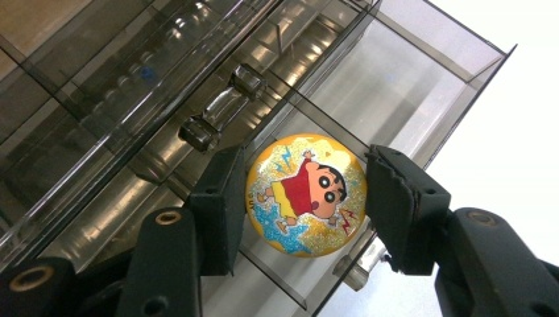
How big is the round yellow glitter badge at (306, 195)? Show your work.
True size ≈ 3.7 cm
Opposite edges: (306, 134), (306, 255)
Apparent size = 255 - 134 = 121 px
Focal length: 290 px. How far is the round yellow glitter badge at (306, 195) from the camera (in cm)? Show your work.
Distance from the camera = focal length · true size / apparent size = 290 · 3.7 / 121 = 8.9 cm
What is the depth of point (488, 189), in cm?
17.3
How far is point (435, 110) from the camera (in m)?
0.188
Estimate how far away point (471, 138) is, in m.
0.182
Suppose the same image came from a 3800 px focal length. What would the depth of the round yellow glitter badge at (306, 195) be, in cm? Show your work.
Distance from the camera = focal length · true size / apparent size = 3800 · 3.7 / 121 = 116.2 cm
